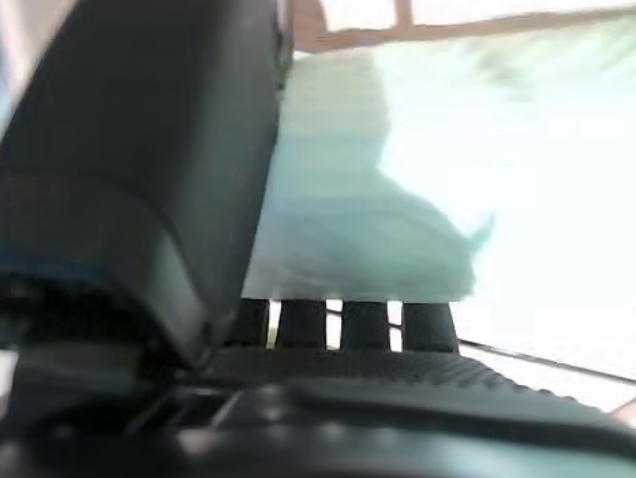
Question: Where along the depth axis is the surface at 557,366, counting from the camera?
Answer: ~27.4 centimetres

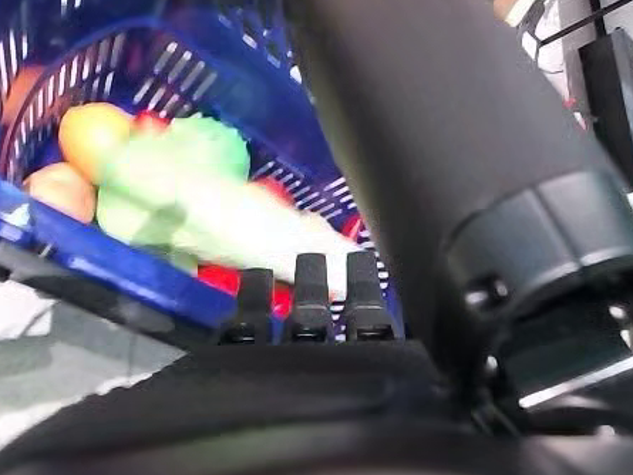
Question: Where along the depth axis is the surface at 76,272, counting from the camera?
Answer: ~20.8 centimetres

